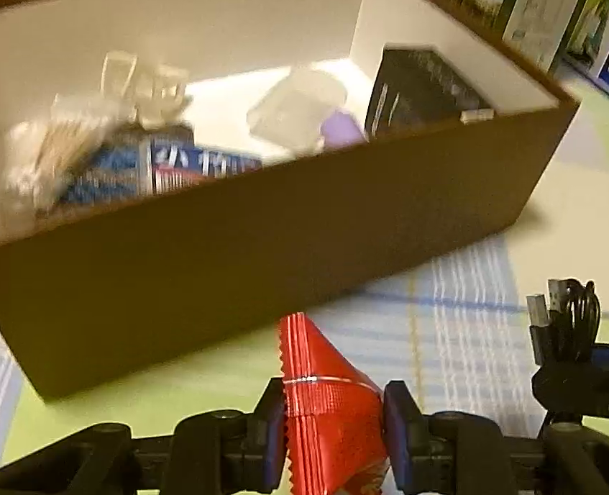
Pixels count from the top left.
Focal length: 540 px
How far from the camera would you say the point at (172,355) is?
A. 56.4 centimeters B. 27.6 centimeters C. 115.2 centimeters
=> B. 27.6 centimeters
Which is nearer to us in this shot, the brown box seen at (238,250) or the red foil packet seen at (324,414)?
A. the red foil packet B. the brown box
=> A. the red foil packet
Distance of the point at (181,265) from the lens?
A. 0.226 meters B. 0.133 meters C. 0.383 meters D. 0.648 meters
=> A. 0.226 meters
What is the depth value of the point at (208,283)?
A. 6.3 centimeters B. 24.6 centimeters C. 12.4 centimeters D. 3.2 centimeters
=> B. 24.6 centimeters
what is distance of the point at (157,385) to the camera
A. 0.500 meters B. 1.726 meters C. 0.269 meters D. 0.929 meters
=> C. 0.269 meters
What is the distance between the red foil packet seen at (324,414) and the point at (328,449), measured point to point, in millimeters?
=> 9 millimeters
